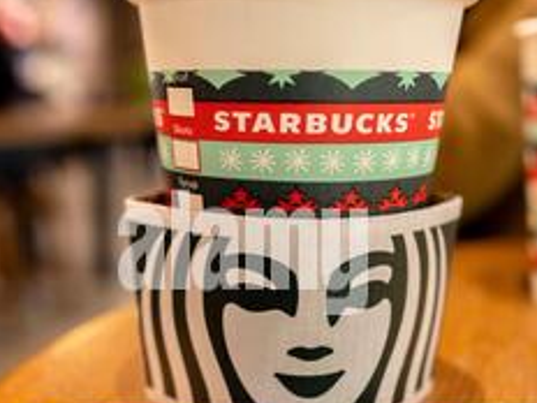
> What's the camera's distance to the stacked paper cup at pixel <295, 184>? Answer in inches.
The depth is 11.8 inches.
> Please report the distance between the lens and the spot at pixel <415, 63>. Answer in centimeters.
It's roughly 30.1 centimeters from the lens.
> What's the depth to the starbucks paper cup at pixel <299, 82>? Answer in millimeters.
Somewhere near 293 millimeters.
